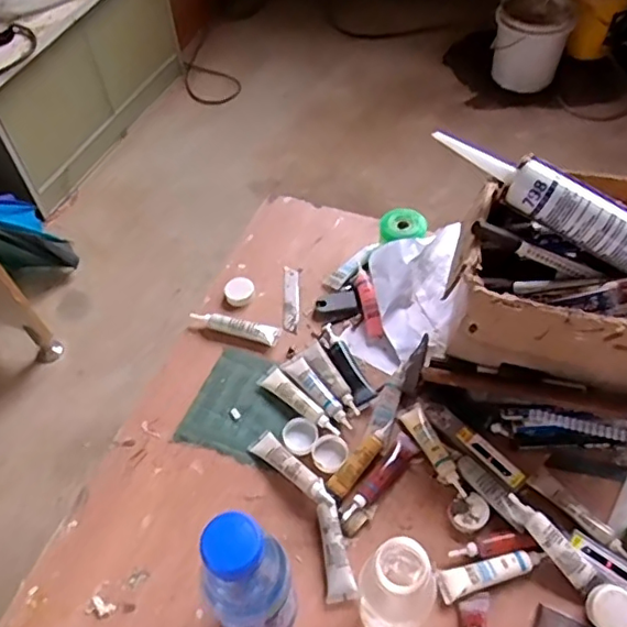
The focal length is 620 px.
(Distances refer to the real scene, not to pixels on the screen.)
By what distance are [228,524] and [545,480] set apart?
0.340 metres

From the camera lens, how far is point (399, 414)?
25.47 inches

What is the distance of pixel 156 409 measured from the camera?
2.171 ft

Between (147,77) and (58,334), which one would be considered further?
(147,77)

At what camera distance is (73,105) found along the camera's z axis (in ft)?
5.830

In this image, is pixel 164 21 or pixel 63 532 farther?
pixel 164 21

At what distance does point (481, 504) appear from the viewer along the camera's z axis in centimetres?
57.4

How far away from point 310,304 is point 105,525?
12.71 inches

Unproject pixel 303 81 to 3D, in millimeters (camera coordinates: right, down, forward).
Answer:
(-36, -800, 2144)

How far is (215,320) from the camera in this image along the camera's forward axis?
712mm

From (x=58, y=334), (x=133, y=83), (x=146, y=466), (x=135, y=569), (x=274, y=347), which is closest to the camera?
(x=135, y=569)

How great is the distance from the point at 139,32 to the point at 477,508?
6.127 feet

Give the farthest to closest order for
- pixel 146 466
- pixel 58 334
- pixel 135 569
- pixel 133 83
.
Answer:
1. pixel 133 83
2. pixel 58 334
3. pixel 146 466
4. pixel 135 569

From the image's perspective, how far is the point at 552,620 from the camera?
0.524 meters

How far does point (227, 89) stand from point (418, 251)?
1688 mm

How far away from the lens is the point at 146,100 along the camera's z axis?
2079 mm

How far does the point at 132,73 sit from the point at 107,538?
5.641 feet

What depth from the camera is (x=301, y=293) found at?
750 millimetres

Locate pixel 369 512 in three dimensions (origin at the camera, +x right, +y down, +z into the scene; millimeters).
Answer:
(52, 186, 580)

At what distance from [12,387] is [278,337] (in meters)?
1.068

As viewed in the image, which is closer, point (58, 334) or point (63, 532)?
point (63, 532)

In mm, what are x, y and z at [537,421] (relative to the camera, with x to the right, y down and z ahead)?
(224, 109, 622)

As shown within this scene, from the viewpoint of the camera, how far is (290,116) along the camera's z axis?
217.5 cm
